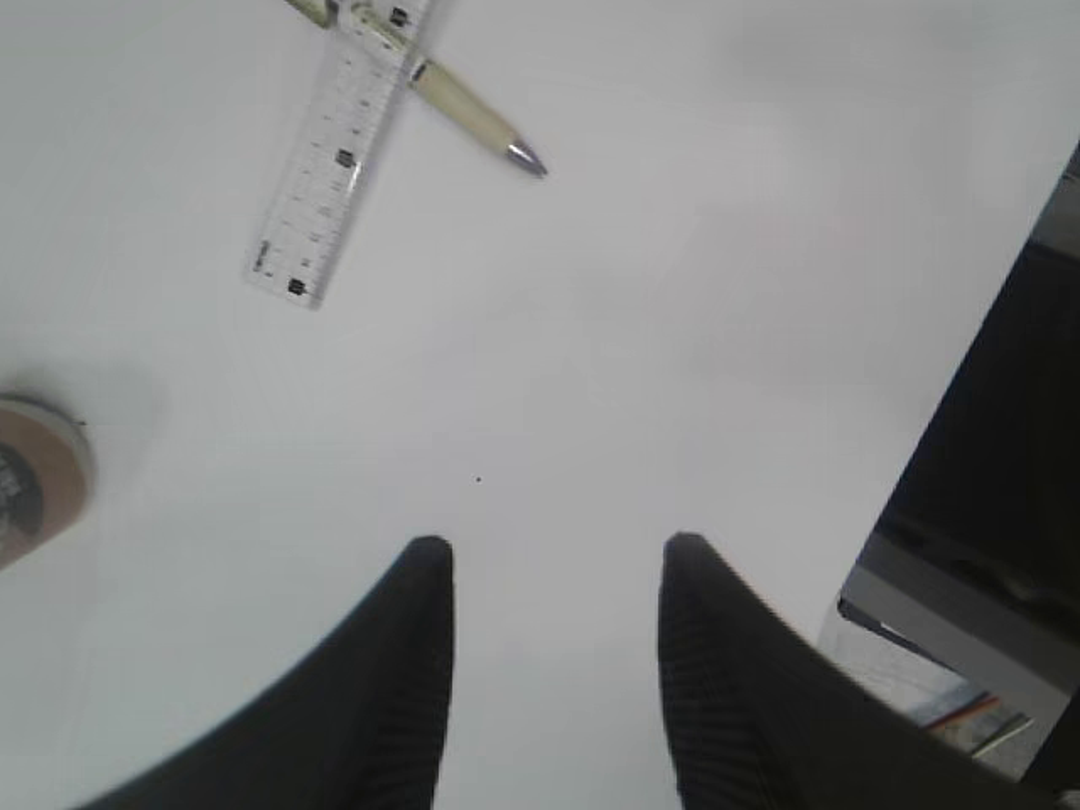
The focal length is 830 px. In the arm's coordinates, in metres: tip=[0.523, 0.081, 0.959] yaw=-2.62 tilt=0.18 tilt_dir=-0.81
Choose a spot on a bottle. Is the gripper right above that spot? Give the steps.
Bottle: at (46, 471)
Spot straight below the gripper: (574, 365)
Gap right in the image ≈ -0.178 m
Gap up in the image ≈ -0.033 m
Image right, in the arm's axes = (cos(yaw), sin(yaw)) = (cos(-2.62), sin(-2.62)) = (-0.867, -0.498)
Image up, in the arm's axes = (-sin(yaw), cos(yaw)) = (0.498, -0.867)
Move = gap right · image right + gap up · image up = -0.178 · (-0.867, -0.498) + (-0.033) · (0.498, -0.867) = (0.138, 0.117) m
Target = tip + move = (0.523, 0.081) + (0.138, 0.117) = (0.661, 0.198) m
Length of the move = √(0.138² + 0.117²) = 0.181 m
Lined up (within 0.02 m)? 0.181 ≥ 0.02, so no
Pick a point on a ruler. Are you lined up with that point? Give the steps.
Ruler: at (361, 75)
Spot straight below the gripper: (574, 365)
Gap right in the image ≈ -0.074 m
Gap up in the image ≈ 0.100 m
Image right, in the arm's axes = (cos(yaw), sin(yaw)) = (cos(-2.62), sin(-2.62)) = (-0.867, -0.498)
Image up, in the arm's axes = (-sin(yaw), cos(yaw)) = (0.498, -0.867)
Move = gap right · image right + gap up · image up = -0.074 · (-0.867, -0.498) + 0.100 · (0.498, -0.867) = (0.114, -0.050) m
Target = tip + move = (0.523, 0.081) + (0.114, -0.050) = (0.637, 0.031) m
Length of the move = √(0.114² + (-0.050)²) = 0.124 m
Lined up (within 0.02 m)? 0.124 ≥ 0.02, so no
